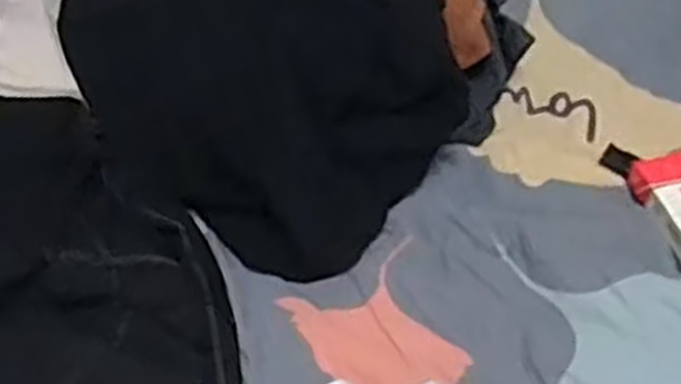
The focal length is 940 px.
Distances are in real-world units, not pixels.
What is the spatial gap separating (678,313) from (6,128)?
0.51 m

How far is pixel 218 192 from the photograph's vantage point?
710 millimetres

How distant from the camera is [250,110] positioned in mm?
703

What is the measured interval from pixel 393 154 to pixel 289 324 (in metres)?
0.15

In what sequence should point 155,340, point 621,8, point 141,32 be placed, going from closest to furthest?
point 155,340 → point 141,32 → point 621,8

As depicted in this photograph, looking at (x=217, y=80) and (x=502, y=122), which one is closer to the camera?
(x=217, y=80)

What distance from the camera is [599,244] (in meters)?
0.74

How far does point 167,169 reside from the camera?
705 mm

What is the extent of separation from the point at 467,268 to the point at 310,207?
0.430 ft

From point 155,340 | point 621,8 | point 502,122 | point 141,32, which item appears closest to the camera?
point 155,340

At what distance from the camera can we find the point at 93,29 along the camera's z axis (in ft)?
2.46

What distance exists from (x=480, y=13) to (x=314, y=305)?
27.5 centimetres

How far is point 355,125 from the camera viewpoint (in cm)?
69.5

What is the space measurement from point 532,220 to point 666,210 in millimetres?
99

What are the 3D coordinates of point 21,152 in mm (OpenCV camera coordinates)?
(-243, -30, 695)

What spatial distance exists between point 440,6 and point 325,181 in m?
0.17

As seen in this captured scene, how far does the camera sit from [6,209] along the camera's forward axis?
2.248ft

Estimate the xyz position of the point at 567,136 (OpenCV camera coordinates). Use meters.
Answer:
(0.194, -0.048, 0.823)

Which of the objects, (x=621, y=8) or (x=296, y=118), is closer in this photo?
(x=296, y=118)

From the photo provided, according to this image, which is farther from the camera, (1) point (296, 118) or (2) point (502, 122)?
(2) point (502, 122)

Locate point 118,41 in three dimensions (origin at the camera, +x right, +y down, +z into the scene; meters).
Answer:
(-0.178, -0.120, 0.734)

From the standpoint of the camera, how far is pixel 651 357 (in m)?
0.67

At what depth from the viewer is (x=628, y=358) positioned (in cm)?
67.4
